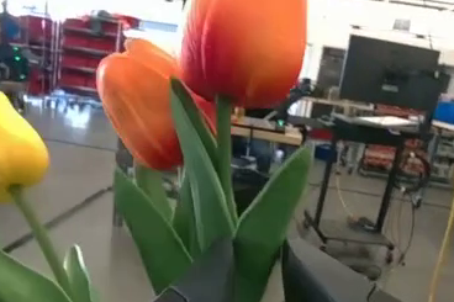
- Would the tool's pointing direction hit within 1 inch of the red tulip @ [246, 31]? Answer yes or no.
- No
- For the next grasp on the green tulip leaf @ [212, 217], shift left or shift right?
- Looks like left.
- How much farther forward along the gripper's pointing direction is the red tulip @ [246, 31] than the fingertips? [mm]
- 17 millimeters.
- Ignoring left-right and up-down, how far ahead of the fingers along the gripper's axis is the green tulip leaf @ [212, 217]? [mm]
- Close to 5 millimeters.
